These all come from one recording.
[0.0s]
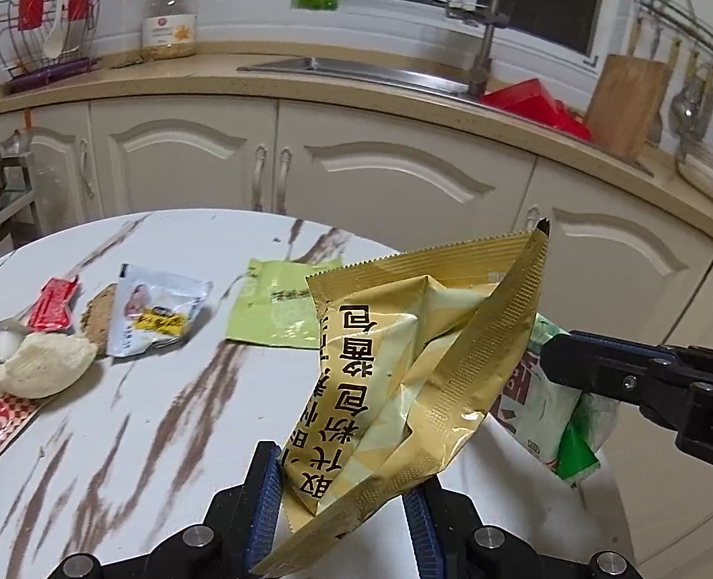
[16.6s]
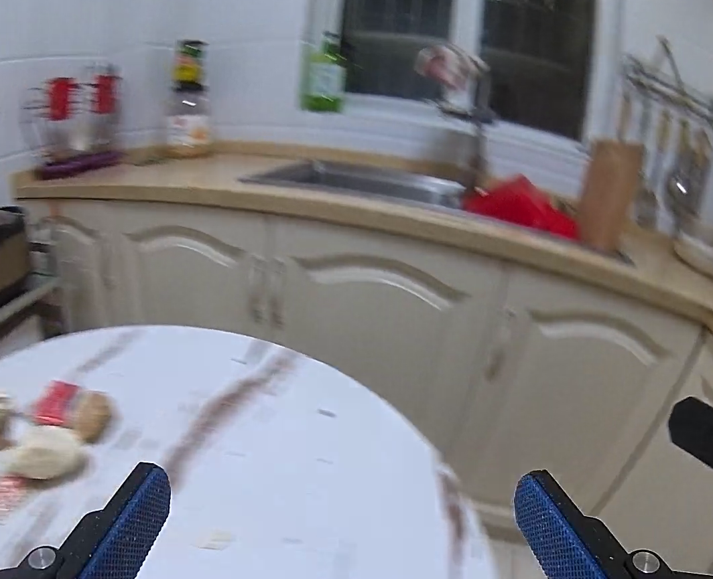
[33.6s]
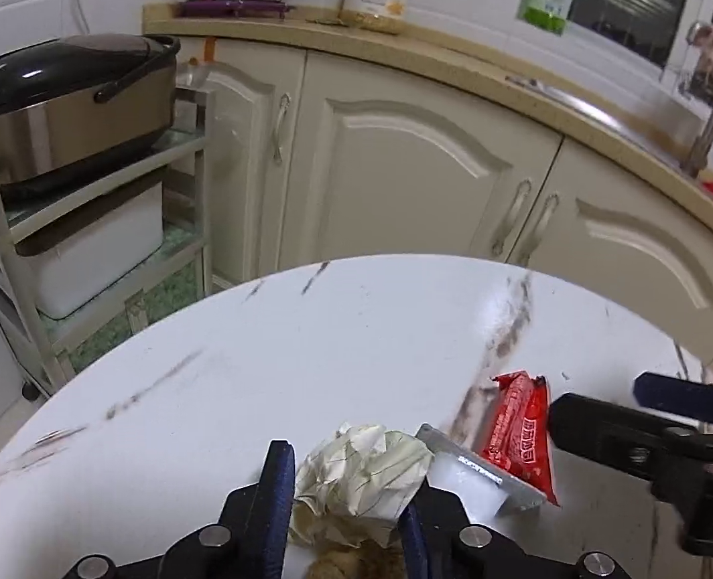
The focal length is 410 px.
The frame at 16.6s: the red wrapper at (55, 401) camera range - 31 cm
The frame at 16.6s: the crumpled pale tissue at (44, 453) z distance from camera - 25 cm
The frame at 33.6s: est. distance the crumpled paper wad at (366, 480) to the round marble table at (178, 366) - 10 cm
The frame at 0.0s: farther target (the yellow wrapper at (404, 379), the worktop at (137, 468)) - the worktop
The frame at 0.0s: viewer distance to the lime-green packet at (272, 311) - 32 cm
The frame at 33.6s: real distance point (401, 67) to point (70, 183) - 51 cm
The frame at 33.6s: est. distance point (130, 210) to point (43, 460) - 66 cm
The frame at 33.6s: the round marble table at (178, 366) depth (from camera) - 17 cm
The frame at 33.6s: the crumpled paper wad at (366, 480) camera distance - 10 cm
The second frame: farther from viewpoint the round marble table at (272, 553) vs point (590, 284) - point (590, 284)
